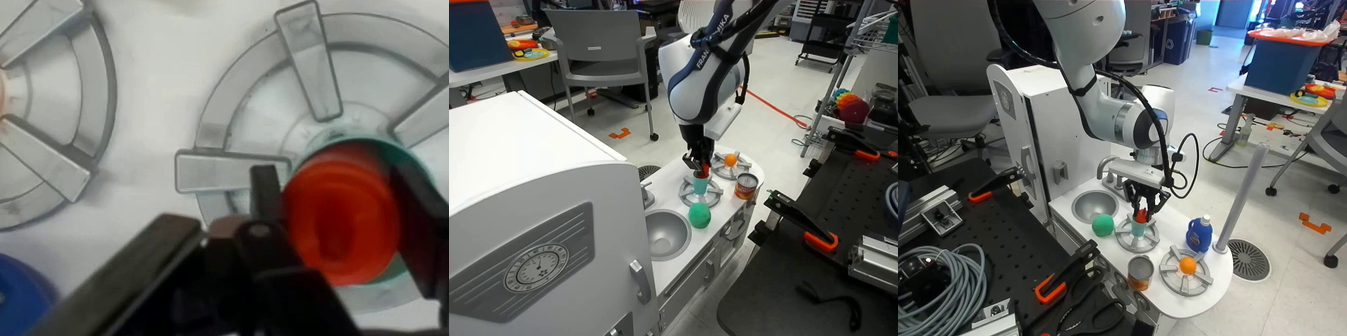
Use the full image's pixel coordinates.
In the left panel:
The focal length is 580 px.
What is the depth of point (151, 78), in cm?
26.8
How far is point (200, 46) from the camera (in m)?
0.264
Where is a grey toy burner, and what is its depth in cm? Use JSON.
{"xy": [226, 172], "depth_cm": 24.2}
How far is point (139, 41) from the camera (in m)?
0.267
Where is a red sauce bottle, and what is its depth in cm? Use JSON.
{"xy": [338, 219], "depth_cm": 16.5}
